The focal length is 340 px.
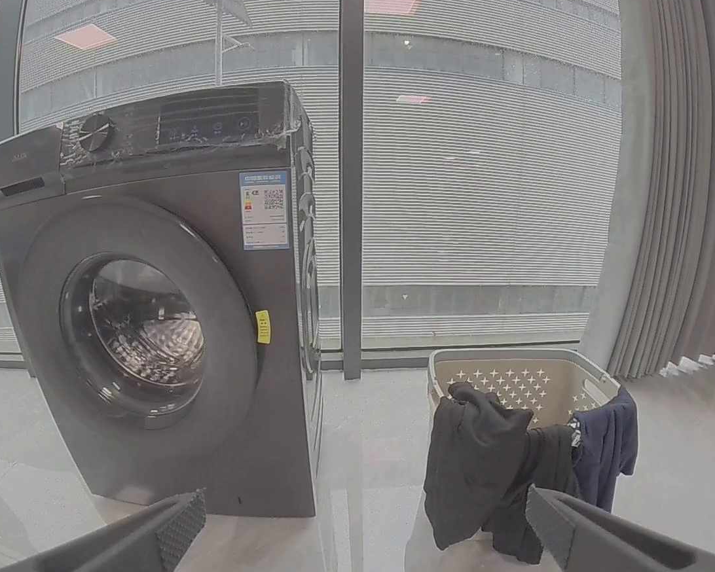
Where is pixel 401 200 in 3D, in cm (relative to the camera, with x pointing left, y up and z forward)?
(-16.3, 31.9, 125.7)

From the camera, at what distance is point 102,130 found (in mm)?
411

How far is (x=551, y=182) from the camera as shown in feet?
4.12

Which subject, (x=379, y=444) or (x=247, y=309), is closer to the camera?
(x=247, y=309)

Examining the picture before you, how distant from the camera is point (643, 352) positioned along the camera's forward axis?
113.6cm

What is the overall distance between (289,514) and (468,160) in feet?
4.16

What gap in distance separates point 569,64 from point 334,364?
5.098 feet

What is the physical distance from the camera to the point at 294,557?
0.55 metres

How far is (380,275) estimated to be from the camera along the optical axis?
133.1cm

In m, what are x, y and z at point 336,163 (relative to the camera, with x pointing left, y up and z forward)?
(0.073, 0.424, 1.152)

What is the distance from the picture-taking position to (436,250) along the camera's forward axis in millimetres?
1314

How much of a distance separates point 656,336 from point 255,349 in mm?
1552

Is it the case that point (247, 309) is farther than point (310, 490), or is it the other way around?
point (310, 490)

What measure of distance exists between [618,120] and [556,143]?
1.164ft

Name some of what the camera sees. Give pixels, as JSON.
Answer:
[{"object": "washing machine", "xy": [164, 336]}]

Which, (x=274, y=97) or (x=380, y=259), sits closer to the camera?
(x=274, y=97)

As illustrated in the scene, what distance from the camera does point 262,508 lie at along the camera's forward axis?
0.63 meters

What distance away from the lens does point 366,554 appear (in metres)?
0.56
